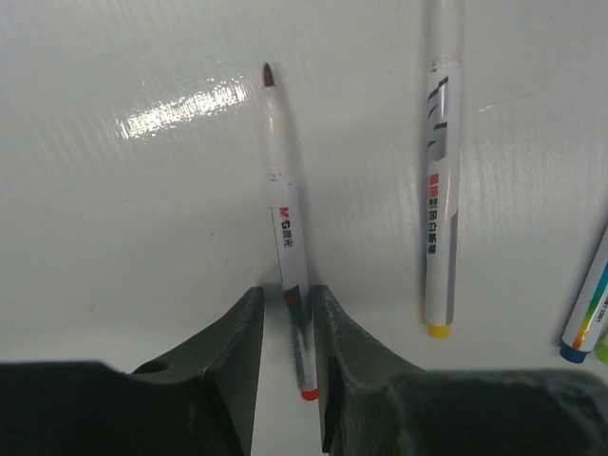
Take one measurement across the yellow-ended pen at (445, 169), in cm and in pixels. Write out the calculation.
Actual size ≈ 1.0 cm
Edge pixels: (426, 169), (458, 169)
Apparent size = 458 - 426 = 32 px
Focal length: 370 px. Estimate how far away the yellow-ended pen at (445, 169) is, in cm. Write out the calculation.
Distance = focal length × actual size / apparent size = 370 × 1.0 / 32 = 11.6 cm
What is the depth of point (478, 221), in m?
0.136
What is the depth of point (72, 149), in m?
0.130
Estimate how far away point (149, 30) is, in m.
0.115
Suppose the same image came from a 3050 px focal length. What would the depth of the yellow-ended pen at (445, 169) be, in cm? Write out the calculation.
Distance = focal length × actual size / apparent size = 3050 × 1.0 / 32 = 95.3 cm
